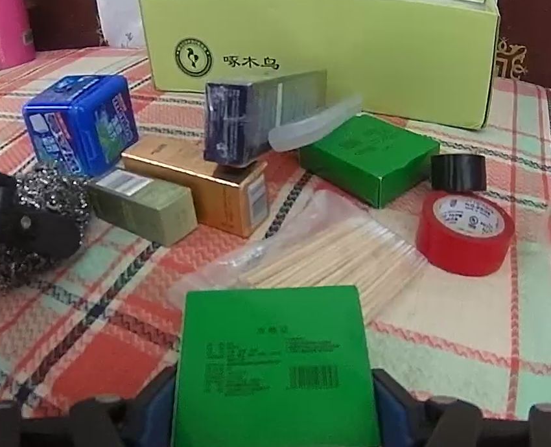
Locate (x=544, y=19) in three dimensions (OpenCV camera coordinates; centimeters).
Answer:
(26.3, -20.6, 39.3)

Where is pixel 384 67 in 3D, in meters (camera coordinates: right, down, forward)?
(0.077, -0.112, 0.325)

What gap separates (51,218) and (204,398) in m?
0.108

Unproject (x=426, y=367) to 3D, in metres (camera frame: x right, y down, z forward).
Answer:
(0.057, 0.054, 0.171)

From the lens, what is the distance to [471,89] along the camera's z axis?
30.9cm

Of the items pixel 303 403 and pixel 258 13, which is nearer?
pixel 303 403

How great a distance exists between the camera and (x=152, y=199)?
0.229m

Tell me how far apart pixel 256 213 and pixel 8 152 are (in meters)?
0.237

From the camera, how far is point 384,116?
1.140ft

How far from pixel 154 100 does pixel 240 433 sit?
33.8cm

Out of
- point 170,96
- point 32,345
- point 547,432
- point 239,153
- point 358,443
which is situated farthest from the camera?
point 170,96

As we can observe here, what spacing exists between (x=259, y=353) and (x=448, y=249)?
120mm

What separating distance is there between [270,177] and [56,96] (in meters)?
0.150

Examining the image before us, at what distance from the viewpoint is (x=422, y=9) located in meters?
0.288

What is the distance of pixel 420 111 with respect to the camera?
33.5cm

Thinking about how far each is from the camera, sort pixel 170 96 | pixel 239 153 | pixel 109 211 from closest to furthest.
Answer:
1. pixel 239 153
2. pixel 109 211
3. pixel 170 96

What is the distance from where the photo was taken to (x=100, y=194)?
0.245 m

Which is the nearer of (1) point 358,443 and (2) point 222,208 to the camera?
(1) point 358,443

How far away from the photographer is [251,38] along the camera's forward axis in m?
0.350

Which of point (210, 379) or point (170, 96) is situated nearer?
point (210, 379)

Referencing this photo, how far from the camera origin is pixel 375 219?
0.229 meters

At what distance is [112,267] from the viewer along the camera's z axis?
0.732 ft

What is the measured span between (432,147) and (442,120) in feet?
0.249
